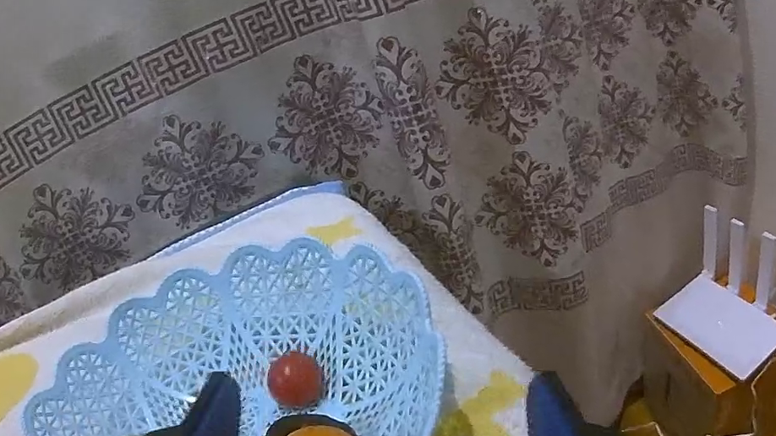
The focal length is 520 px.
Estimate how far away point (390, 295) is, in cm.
23.0
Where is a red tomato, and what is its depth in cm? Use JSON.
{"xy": [292, 378], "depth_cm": 23.2}
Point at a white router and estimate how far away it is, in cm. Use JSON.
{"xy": [726, 319], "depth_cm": 72.5}
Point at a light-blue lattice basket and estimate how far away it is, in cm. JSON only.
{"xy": [182, 319], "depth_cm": 28.4}
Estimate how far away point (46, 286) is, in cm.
49.9
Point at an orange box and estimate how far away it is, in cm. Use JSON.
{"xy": [724, 397], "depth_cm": 64.4}
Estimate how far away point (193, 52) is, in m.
0.465
